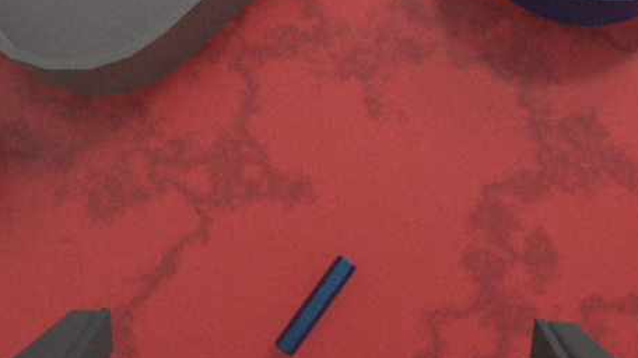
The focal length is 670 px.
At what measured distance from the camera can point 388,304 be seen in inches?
9.52

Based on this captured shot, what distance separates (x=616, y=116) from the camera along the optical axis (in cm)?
25.2

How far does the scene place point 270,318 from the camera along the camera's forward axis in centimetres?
24.1

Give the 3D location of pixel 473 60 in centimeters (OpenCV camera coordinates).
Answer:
(5.9, -4.5, 25.6)

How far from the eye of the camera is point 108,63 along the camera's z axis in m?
0.22

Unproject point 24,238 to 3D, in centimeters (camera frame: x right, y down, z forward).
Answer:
(-10.9, 2.2, 24.6)

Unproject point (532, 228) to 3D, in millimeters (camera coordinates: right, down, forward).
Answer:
(78, 18, 246)

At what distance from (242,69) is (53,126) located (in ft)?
0.25

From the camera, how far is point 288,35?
0.26 meters

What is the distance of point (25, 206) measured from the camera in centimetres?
24.8

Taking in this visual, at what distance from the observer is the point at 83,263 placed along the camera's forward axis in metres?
0.24

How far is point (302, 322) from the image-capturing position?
234mm

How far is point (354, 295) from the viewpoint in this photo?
242mm
